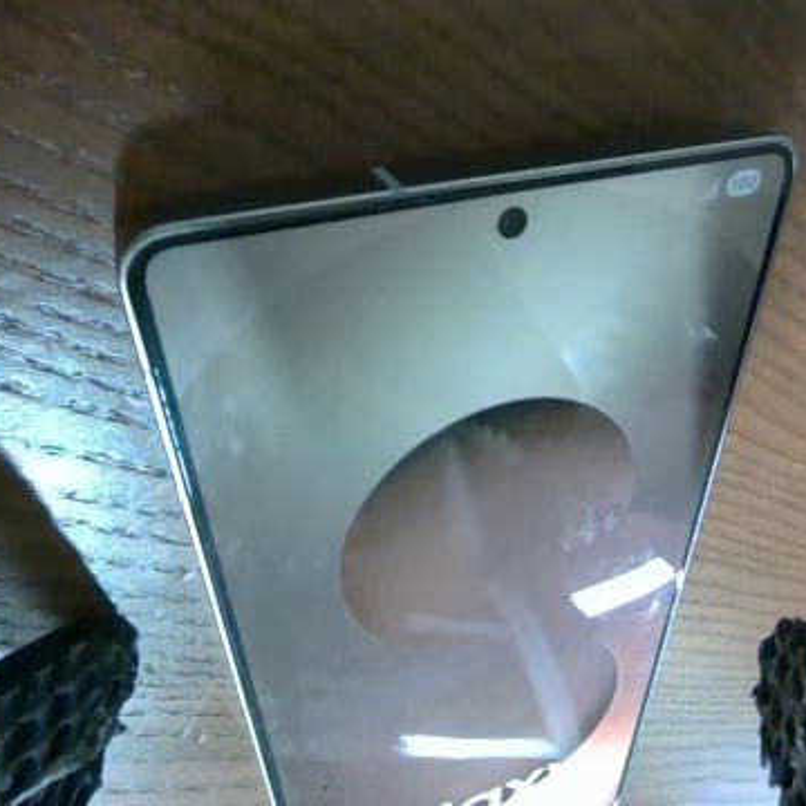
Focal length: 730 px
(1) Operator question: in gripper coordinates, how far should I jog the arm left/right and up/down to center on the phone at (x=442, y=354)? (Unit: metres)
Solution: right 0.001 metres, up 0.041 metres
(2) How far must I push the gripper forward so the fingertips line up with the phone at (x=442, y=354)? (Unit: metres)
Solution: ~0.006 metres
